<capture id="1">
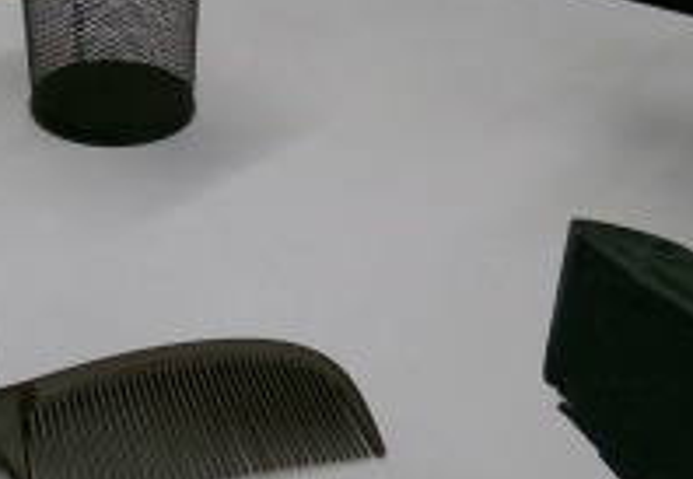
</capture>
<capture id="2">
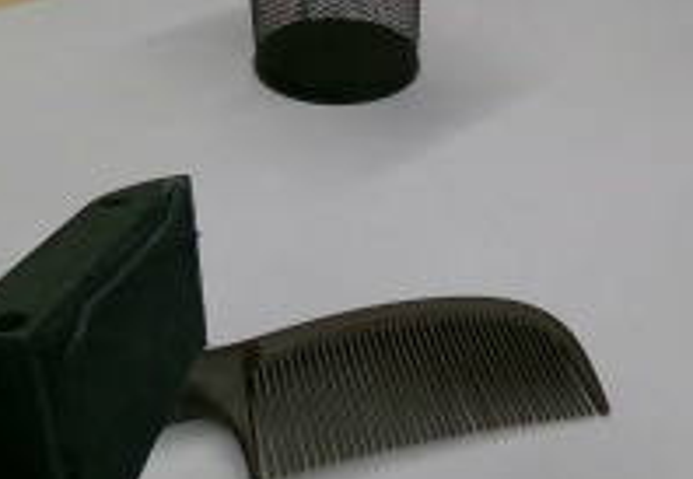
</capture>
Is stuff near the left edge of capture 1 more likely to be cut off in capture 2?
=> no
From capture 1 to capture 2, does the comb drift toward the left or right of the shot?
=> right
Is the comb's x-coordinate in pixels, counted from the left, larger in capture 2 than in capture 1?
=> yes
